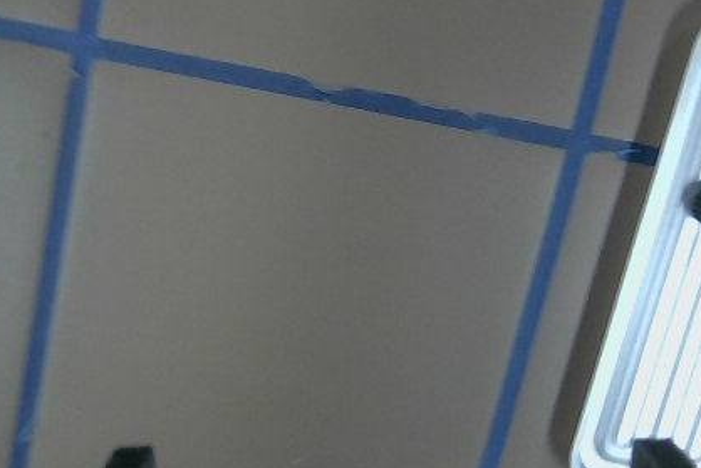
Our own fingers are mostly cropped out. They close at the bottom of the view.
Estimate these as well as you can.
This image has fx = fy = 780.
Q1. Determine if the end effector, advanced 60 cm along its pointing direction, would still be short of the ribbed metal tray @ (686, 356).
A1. no

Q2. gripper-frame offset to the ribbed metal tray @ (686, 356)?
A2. right 16.7 cm, down 5.7 cm, forward 22.9 cm

